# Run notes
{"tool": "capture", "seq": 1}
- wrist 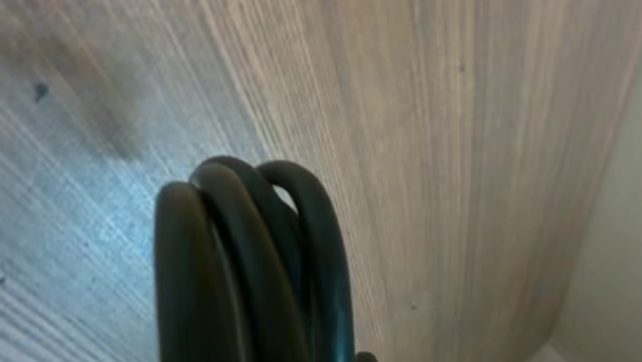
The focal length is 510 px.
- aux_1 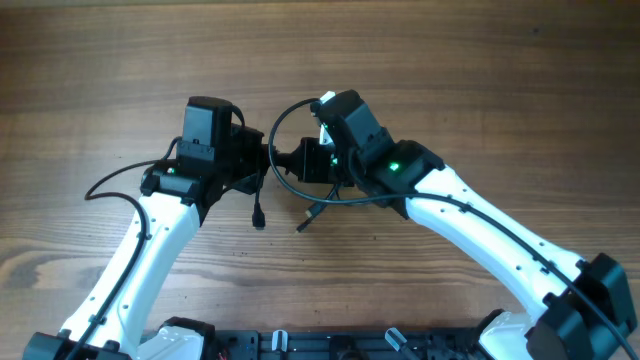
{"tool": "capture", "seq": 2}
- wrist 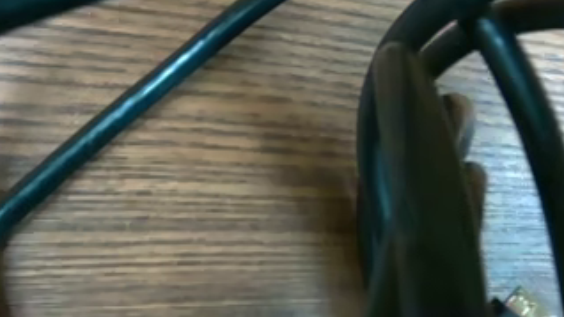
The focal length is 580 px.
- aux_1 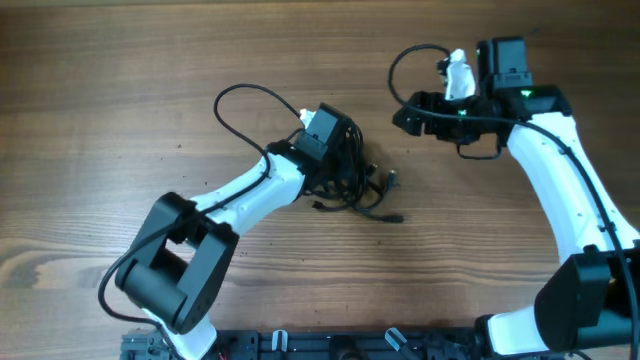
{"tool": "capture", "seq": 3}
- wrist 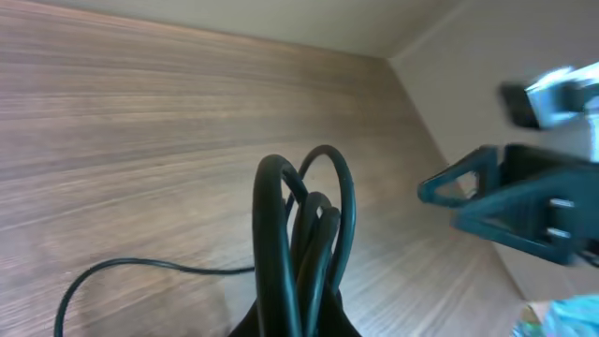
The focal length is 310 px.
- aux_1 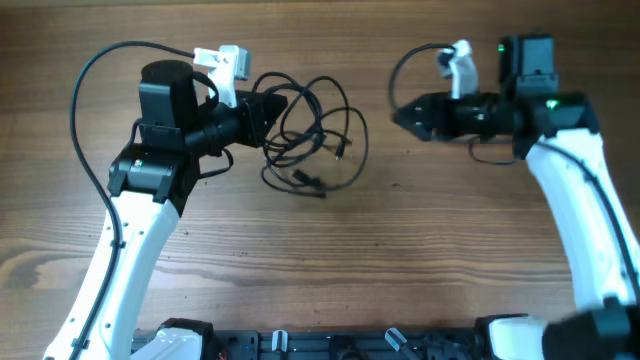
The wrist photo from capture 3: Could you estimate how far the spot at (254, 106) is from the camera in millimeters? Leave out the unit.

516

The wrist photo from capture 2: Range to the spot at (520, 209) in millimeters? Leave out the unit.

162

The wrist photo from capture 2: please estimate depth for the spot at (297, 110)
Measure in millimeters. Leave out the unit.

136

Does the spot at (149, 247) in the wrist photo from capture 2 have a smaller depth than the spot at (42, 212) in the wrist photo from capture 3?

yes

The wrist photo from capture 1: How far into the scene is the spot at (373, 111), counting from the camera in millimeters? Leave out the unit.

295

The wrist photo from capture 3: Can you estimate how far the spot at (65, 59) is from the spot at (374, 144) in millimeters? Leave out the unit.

567

